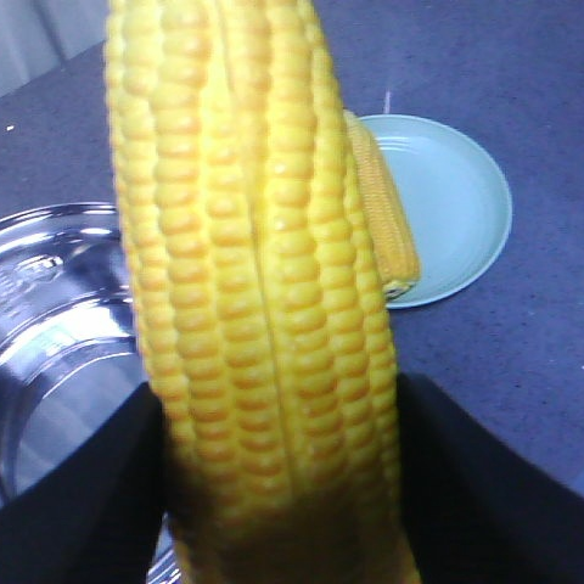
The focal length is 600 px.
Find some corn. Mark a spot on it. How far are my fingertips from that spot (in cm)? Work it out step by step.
Where the fingertips would meet: at (281, 415), depth: about 12.0 cm
Corn: at (263, 319), depth: about 8.8 cm
Forward = object depth - fingertip depth = 8.8 - 12.0 = -3.2 cm
Right of the fingertips: about -0.3 cm
Down from the fingertips: about -2.2 cm
Distance = sqrt(forward^2 + right^2 + down^2) = sqrt((-3.2)^2 + (-0.3)^2 + (-2.2)^2) = 3.9 cm
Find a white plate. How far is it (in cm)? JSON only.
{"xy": [455, 194], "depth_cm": 50.2}
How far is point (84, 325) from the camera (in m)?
0.43
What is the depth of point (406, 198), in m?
0.51
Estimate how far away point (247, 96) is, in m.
0.09
